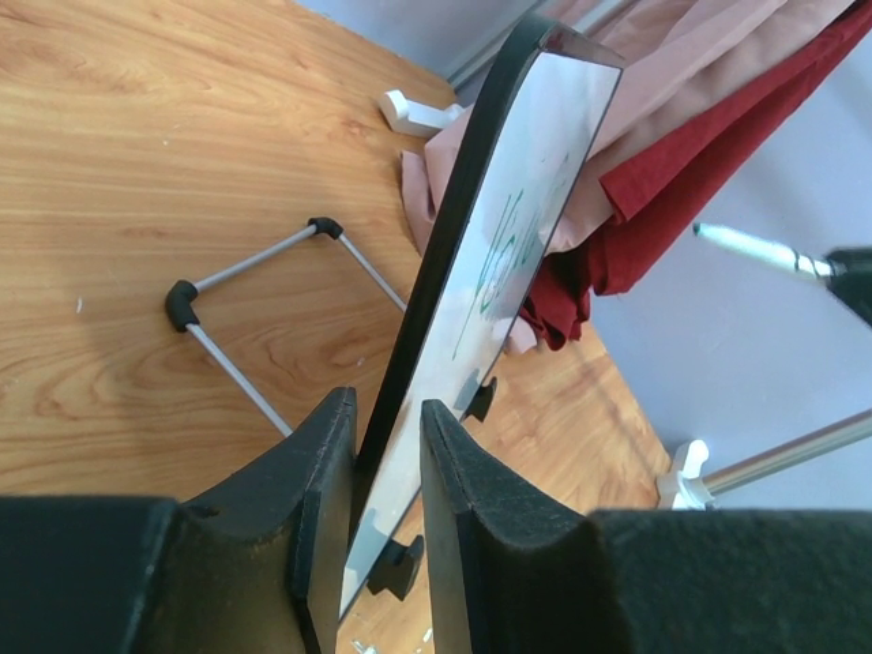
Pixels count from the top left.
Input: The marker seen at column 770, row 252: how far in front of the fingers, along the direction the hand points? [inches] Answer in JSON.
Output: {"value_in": 3.6}
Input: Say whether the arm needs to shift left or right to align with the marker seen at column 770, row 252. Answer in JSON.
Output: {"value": "right"}
